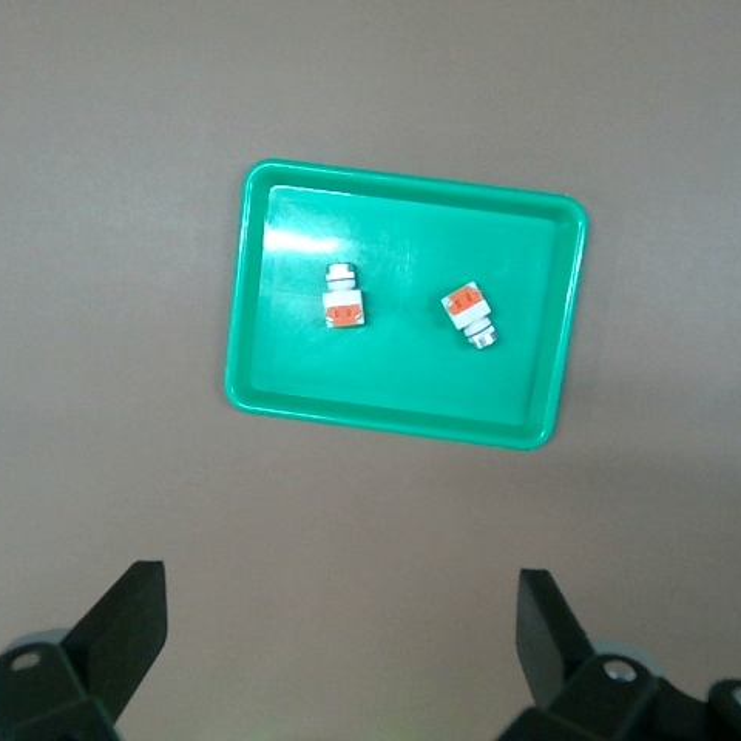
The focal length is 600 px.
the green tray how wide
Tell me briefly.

Measured across, the green tray comes to 333mm.

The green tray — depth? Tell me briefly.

Along the camera's viewing axis, the green tray is 604mm out.

